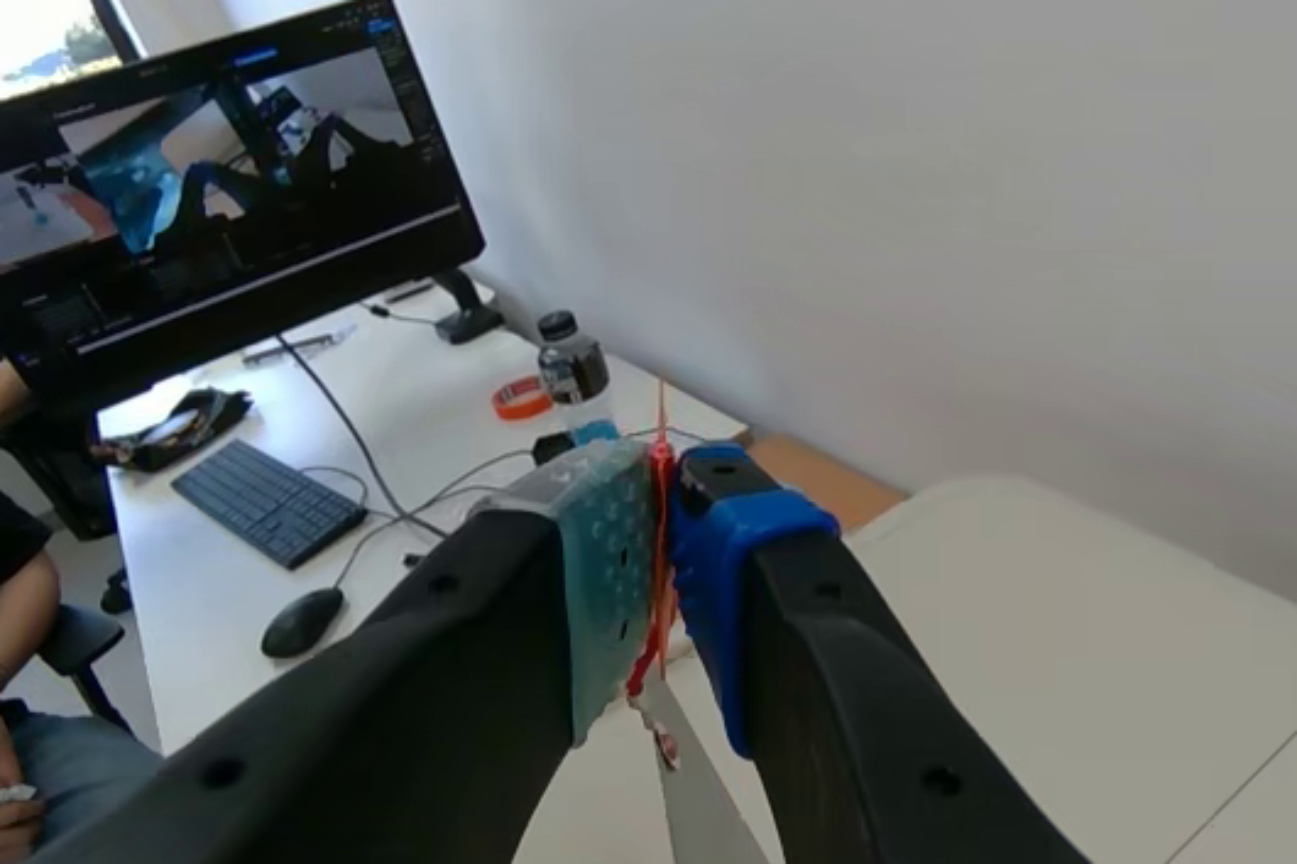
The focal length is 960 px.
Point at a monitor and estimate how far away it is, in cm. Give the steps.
Position in the image: (216, 130)
Edge pixels: (143, 63), (228, 352)
Span in pixels = √((228 - 143)² + (352 - 63)²) = 301 px
Real span ≈ 36.1 cm
Distance = focal length · real span / span in pixels = 960 · 36.1 / 301 = 115.1 cm
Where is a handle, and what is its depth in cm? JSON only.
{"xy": [661, 515], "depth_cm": 12.8}
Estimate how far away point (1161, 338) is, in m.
0.658
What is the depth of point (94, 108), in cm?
112.1
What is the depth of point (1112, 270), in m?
0.664
